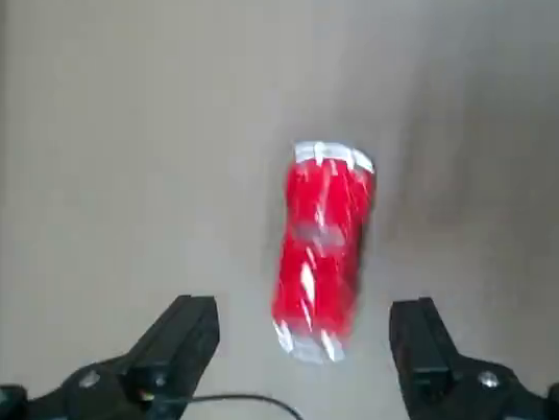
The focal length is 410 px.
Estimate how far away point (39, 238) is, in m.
0.260
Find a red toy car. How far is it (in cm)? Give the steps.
Pixel: (321, 243)
Edges: (281, 246), (361, 256)
Apparent span = sqrt((361 - 281)**2 + (256 - 246)**2) = 81 px
True span ~ 4.3 cm
Depth = focal length * true span / apparent span = 410 * 4.3 / 81 = 21.8 cm
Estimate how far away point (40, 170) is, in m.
0.256
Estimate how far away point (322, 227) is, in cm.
19.9
